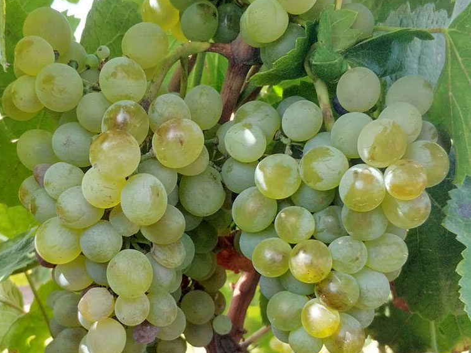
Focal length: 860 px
Question: How far should the jaws open to grab the green grape near column 178, row 142? Answer in a sentence.
Answer: I'd estimate 16 millimetres.

Question: depth from camera for the green grape near column 178, row 142
Answer in a sentence.
Answer: I'd estimate 268 millimetres.

